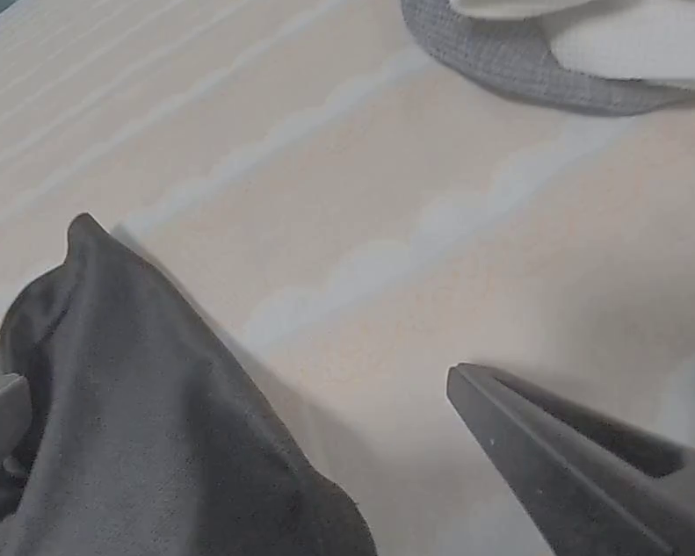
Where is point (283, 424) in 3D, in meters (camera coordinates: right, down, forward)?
(-0.016, 0.041, 0.127)

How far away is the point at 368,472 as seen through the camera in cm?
11.6

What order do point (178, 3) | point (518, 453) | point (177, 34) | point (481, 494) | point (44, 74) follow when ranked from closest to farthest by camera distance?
point (518, 453)
point (481, 494)
point (177, 34)
point (178, 3)
point (44, 74)

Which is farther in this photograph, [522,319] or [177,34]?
[177,34]

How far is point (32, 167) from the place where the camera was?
248mm

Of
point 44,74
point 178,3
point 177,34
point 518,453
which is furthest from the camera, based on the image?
point 44,74

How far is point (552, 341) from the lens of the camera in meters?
0.12

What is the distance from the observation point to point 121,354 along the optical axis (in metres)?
0.13

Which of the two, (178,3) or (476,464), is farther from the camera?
(178,3)

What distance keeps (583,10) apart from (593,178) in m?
0.05

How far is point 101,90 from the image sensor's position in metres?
0.27

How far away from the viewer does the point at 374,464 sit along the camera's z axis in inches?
4.61

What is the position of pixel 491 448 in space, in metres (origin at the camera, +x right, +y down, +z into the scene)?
(0.029, 0.034, 0.094)

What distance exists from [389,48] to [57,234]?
18.7 cm

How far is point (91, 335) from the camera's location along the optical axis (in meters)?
0.13

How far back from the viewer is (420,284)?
13.6cm

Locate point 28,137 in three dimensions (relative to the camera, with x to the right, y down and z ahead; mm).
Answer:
(-238, -97, 275)

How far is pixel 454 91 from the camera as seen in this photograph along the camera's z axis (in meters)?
0.17

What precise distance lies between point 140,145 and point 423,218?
157 mm

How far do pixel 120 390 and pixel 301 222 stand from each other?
0.264ft

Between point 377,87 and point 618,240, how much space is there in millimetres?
109

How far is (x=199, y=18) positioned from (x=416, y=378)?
0.921 ft

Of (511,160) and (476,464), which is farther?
(511,160)
